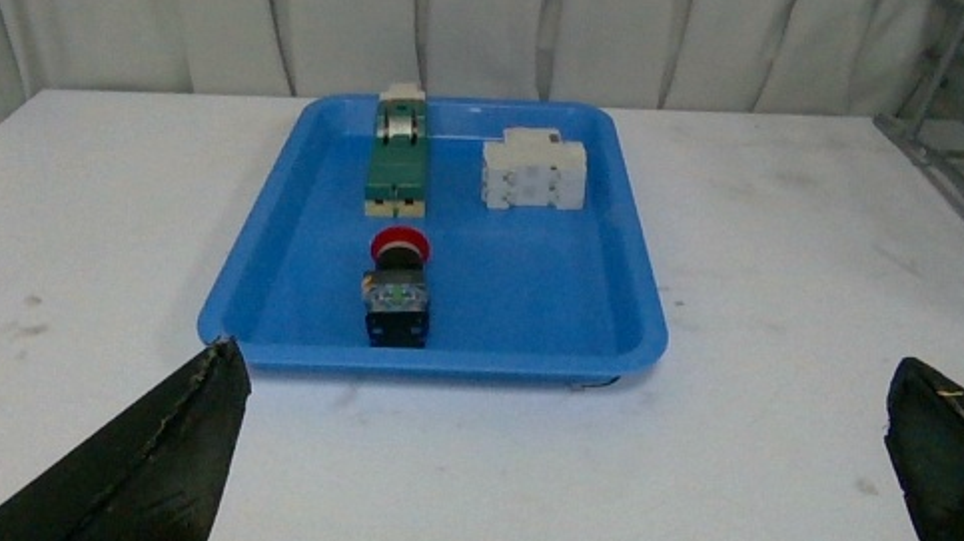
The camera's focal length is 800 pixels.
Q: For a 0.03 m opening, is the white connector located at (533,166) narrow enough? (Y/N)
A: N
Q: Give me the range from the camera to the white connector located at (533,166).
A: I'd say 59.1 cm.
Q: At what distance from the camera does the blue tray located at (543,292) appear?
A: It's roughly 52.9 cm from the lens.
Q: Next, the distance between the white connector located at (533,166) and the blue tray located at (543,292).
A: Straight line: 10.5 cm.
